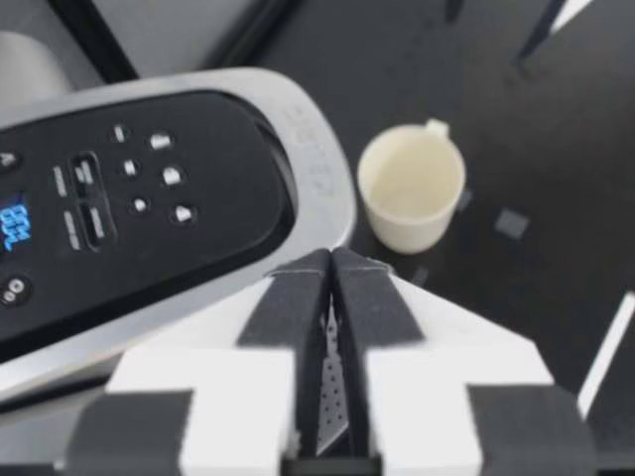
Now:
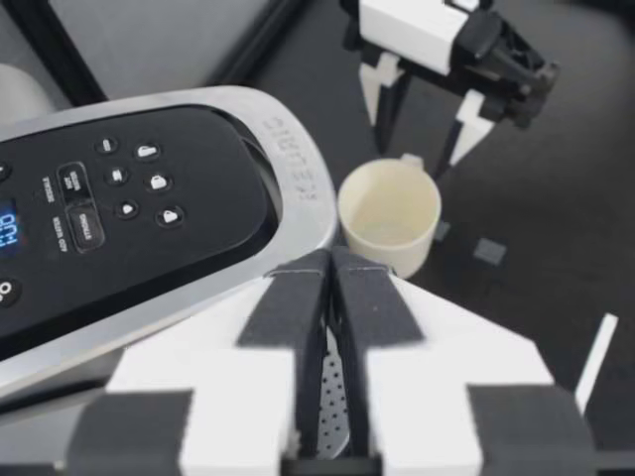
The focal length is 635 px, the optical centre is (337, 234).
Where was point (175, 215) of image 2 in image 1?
[188, 213]
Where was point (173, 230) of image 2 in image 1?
[186, 229]
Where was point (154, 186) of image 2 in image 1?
[167, 181]
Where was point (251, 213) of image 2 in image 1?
[267, 211]
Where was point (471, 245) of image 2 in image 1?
[493, 217]
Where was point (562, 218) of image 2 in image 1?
[588, 192]
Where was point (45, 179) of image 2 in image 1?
[55, 170]
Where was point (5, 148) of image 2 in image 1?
[16, 134]
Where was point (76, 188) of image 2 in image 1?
[88, 181]
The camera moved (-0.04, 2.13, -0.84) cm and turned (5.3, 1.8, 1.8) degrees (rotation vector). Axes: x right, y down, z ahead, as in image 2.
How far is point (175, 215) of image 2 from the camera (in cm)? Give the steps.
Same point in image 1: (188, 213)
Lens distortion: small
Corrected for the turn = (188, 213) rotated by (-5.3, -1.8, -1.8) degrees = (167, 277)
Disparity in y = 277 - 215 = 62 px
Pixels from centre = 277 - 234 = 43 px
Depth = (focal length * move down - pixels from centre * move ahead) / disparity = (635 * 2.13 - 43 * (-0.84)) / 62 = (1352.55 - (-36.12)) / 62 = 1388.67 / 62 = 22.4 cm
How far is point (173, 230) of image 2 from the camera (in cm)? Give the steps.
Same point in image 1: (186, 229)
Lens distortion: small
Corrected for the turn = (186, 229) rotated by (-5.3, -1.8, -1.8) degrees = (165, 293)
Disparity in y = 293 - 230 = 63 px
Pixels from centre = 293 - 234 = 59 px
Depth = (focal length * move down - pixels from centre * move ahead) / disparity = (635 * 2.13 - 59 * (-0.84)) / 63 = (1352.55 - (-49.56)) / 63 = 1402.11 / 63 = 22.3 cm
